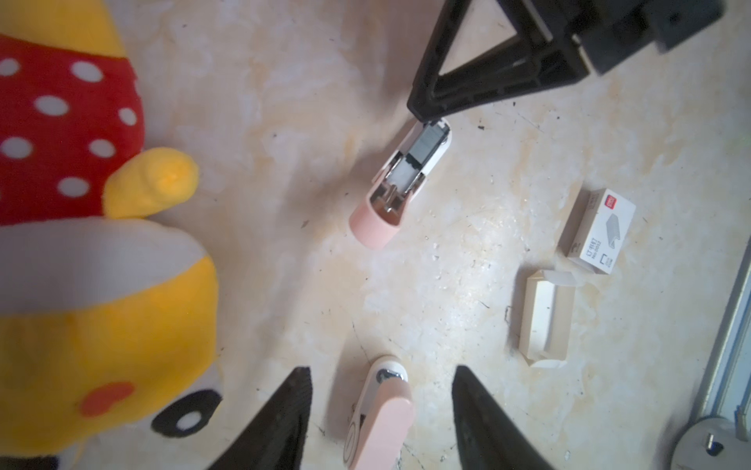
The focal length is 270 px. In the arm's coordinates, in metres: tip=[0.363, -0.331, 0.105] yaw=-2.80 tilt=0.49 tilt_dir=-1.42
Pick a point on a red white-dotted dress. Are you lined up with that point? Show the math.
Red white-dotted dress: at (78, 161)
Going straight down, the gripper lands at: (364, 311)
Error right in the picture ≈ -0.127 m
Error up in the picture ≈ 0.080 m
Picture right, in the arm's axes = (cos(yaw), sin(yaw)) = (cos(-2.80), sin(-2.80)) = (-0.942, -0.335)
Picture up, in the arm's axes = (-sin(yaw), cos(yaw)) = (0.335, -0.942)
Move = error right × picture right + error up × picture up = -0.127 × (-0.942, -0.335) + 0.080 × (0.335, -0.942) = (0.146, -0.033) m
Goal = tip + move = (0.363, -0.331) + (0.146, -0.033) = (0.509, -0.364) m
Length of the move = √(0.146² + (-0.033)²) = 0.150 m
Lined up (within 0.02 m)? 0.150 ≥ 0.02, so no
